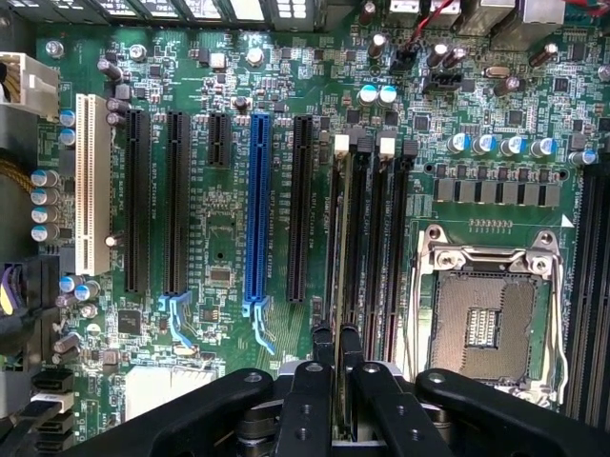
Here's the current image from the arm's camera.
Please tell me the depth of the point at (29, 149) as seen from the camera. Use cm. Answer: I'd estimate 19 centimetres.
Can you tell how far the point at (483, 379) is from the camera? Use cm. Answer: It's roughly 19 centimetres from the lens.
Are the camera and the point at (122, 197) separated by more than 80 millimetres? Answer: Yes.
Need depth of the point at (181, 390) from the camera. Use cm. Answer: Looks like 19 centimetres.
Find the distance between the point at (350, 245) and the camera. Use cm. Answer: That's 19 centimetres.
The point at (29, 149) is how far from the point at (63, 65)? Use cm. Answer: That's roughly 5 centimetres.
